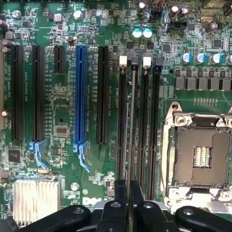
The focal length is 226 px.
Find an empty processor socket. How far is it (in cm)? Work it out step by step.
Location: (204, 154)
Opposite edges: (200, 187), (204, 128)
Size in the image = √((204 - 200)² + (187 - 128)²) = 59 px
Real size ≈ 5.7 cm
Distance = focal length · real size / size in the image = 226 · 5.7 / 59 = 21.8 cm
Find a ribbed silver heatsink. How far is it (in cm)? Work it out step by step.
Location: (36, 197)
Opposite edges: (13, 202), (60, 202)
Size in the image = 60 - 13 = 47 px
Real size ≈ 4.5 cm
Distance = focal length · real size / size in the image = 226 · 4.5 / 47 = 21.6 cm
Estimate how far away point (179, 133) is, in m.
0.212
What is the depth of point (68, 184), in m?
0.224
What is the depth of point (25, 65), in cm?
21.7
